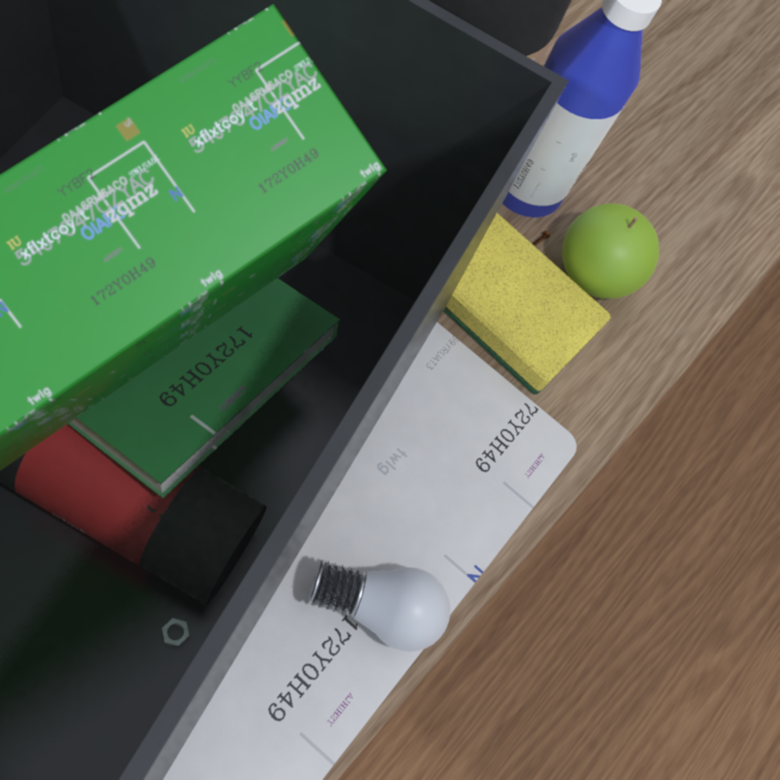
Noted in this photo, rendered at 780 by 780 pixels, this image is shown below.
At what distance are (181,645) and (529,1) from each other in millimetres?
383

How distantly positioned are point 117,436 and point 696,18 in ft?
2.058

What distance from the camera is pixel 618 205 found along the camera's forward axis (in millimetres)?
609

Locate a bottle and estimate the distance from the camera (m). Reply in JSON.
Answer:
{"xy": [584, 102], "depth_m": 0.551}

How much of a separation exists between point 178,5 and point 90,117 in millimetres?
152

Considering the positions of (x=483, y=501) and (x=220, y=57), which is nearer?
(x=220, y=57)

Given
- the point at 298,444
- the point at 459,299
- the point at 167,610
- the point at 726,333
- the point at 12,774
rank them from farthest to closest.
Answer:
the point at 726,333 > the point at 459,299 > the point at 298,444 > the point at 167,610 > the point at 12,774

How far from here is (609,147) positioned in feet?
2.303

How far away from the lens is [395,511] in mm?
545

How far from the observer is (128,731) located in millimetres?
464

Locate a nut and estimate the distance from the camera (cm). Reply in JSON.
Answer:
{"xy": [171, 624], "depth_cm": 48.3}

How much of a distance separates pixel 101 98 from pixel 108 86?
18 mm

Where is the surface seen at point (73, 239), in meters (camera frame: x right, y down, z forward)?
(-0.093, -0.044, 0.266)

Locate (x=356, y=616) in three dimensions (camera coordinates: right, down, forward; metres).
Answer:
(-0.018, 0.122, 0.489)

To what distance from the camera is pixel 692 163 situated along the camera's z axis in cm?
71.3

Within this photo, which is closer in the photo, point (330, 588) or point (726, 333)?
point (330, 588)

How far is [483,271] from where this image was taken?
0.600m

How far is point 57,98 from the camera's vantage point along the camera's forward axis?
605mm

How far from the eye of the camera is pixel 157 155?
272mm
